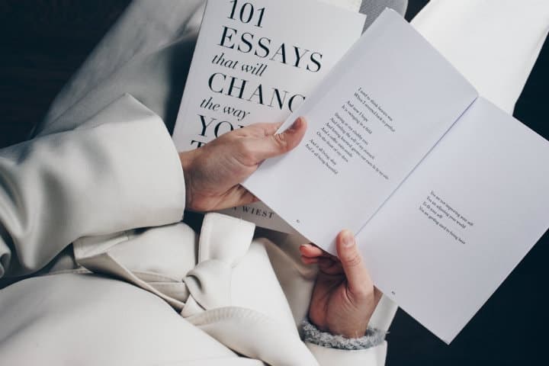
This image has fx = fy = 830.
Operator: Depth of the knitted cuff from the viewer? (Unit: cm) Answer in a sentence.
Robot: From the lens, the knitted cuff is about 74.5 cm away.
Operator: Compute the real length of the knitted cuff. (Unit: cm) Answer in a sentence.
Robot: The span of the knitted cuff along its longest direction is 7.3 cm.
